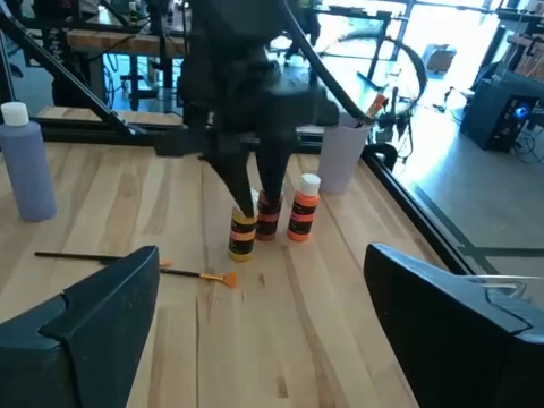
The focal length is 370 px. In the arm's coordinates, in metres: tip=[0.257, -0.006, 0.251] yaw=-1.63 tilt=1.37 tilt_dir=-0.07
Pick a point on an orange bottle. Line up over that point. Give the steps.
Orange bottle: pixel (307, 194)
Spot straight below the gripper: below the picture
Offset right in the picture ~ 0.096 m
Offset up in the picture ~ 0.348 m
Picture right, in the arm's axes = (cos(yaw), sin(yaw)) = (cos(-1.63), sin(-1.63)) = (-0.059, -0.998)
Picture up, in the arm's axes = (-sin(yaw), cos(yaw)) = (0.998, -0.059)
Move = offset right * picture right + offset up * picture up = 0.096 * (-0.059, -0.998) + 0.348 * (0.998, -0.059) = (0.342, -0.116) m
Goal = tip + move = (0.257, -0.006) + (0.342, -0.116) = (0.599, -0.122) m
Distance to move = sqrt(0.342**2 + (-0.116)**2) = 0.361 m
Lined up before moving (within 0.02 m)? 0.361 >= 0.02, so no
